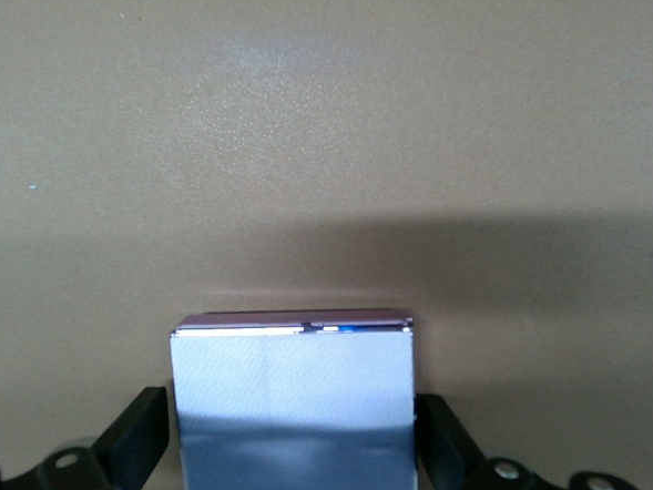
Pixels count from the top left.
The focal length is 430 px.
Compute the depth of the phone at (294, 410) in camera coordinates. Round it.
It's 13 cm away.

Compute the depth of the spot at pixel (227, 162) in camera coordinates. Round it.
It's 14 cm away.

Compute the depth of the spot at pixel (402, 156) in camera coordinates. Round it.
It's 13 cm away.

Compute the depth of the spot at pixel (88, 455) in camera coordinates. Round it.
It's 11 cm away.

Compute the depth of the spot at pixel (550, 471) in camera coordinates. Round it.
It's 14 cm away.

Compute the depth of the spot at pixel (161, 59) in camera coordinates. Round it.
It's 14 cm away.

